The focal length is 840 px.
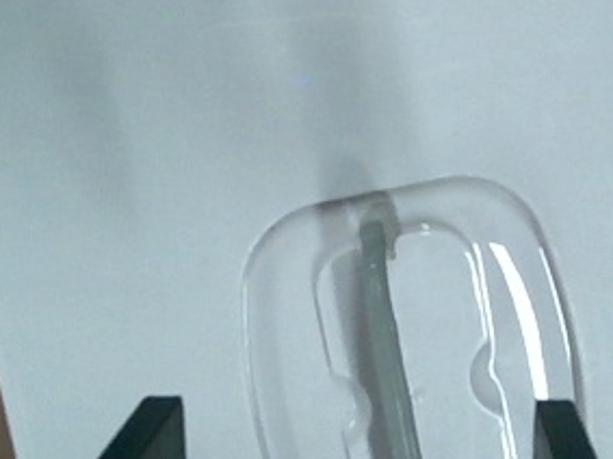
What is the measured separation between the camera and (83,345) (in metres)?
0.255

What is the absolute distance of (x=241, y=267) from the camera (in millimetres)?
248

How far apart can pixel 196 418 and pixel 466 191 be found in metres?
0.104

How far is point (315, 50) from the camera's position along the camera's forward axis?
233 millimetres

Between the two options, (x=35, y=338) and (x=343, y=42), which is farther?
(x=35, y=338)

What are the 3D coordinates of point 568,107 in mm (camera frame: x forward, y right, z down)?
(233, 75, -35)

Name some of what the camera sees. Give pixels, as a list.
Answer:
- clear handle [408,431]

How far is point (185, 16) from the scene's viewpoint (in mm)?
233

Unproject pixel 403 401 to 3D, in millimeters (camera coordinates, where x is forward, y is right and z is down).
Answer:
(244, 28, 49)

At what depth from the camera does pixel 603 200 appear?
0.780 feet

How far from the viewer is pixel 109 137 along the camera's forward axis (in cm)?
24.1

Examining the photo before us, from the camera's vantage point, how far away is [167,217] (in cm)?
24.6

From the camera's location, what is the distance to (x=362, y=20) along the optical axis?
0.755 feet

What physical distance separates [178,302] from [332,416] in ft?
0.185

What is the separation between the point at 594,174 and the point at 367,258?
7.0cm

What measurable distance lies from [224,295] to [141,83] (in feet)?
0.212

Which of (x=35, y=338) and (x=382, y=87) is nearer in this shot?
(x=382, y=87)
